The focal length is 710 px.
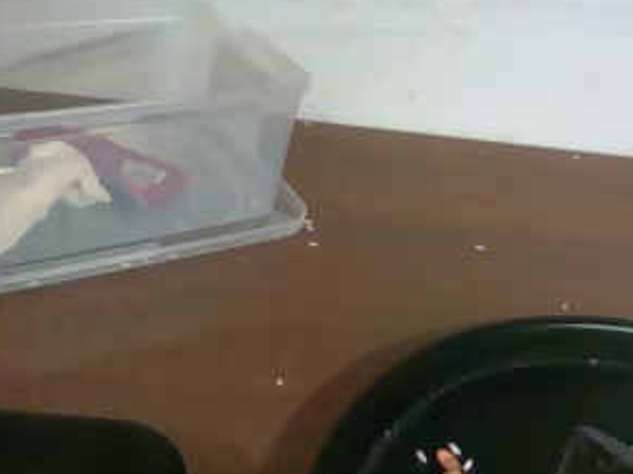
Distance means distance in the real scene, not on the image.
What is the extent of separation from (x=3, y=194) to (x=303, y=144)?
0.28 m

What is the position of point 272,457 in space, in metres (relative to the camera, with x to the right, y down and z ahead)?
(-0.020, 0.098, 0.314)

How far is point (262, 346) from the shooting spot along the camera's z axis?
0.38 m

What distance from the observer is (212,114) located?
0.40 m

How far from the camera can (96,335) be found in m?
0.36

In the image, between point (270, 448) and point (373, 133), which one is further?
point (373, 133)

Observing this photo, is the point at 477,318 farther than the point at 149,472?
Yes

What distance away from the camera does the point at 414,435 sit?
1.095 feet

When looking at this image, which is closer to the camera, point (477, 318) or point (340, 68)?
point (477, 318)

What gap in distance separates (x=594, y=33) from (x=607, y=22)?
12 mm

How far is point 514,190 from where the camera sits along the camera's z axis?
1.896 ft

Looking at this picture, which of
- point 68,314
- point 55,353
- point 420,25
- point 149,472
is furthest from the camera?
point 420,25

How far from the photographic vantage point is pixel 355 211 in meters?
0.51

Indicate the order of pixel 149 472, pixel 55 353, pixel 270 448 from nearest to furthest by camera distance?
pixel 149 472
pixel 270 448
pixel 55 353

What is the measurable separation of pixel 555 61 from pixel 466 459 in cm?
40.1

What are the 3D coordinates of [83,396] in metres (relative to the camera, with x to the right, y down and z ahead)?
(-0.110, 0.076, 0.323)

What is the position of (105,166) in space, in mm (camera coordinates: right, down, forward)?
(-120, -40, 387)

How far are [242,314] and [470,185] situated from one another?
0.829 ft

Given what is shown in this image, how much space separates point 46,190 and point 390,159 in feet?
0.99

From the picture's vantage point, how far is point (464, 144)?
2.088ft

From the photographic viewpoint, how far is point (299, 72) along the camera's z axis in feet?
1.42

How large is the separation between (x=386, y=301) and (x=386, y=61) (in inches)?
10.23

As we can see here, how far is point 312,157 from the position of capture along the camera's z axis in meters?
0.57
